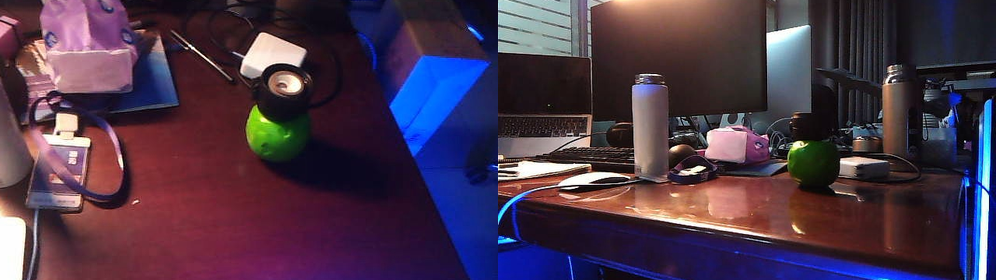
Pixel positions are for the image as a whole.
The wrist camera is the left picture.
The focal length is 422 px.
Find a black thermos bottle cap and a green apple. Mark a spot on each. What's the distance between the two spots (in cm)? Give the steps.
Black thermos bottle cap: at (285, 90), depth ≈ 47.8 cm
Green apple: at (278, 133), depth ≈ 50.2 cm
Difference across the image ≈ 4.5 cm
Depth difference = 50.2 − 47.8 = 2.4 cm
Straight-line distance = √(difference across the image² + depth difference²) = √(4.5² + 2.4²) = 5.1 cm
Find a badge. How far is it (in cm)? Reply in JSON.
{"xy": [61, 170], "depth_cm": 51.1}
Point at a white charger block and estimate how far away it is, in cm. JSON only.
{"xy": [272, 53], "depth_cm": 63.2}
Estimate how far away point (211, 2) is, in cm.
73.5
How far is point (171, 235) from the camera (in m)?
0.488
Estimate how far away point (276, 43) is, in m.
0.646
